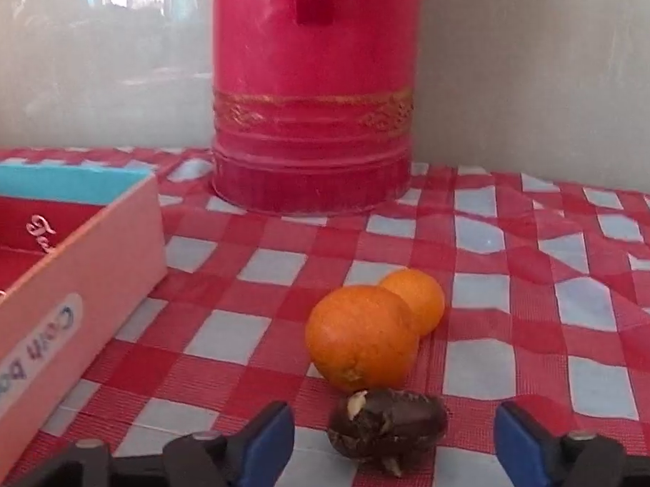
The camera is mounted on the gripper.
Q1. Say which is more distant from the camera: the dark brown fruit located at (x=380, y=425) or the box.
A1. The box.

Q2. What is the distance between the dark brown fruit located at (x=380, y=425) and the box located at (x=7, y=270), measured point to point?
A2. Around 25.2 centimetres, point to point.

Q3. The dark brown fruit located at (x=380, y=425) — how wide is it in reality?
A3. I'd say 3.3 centimetres.

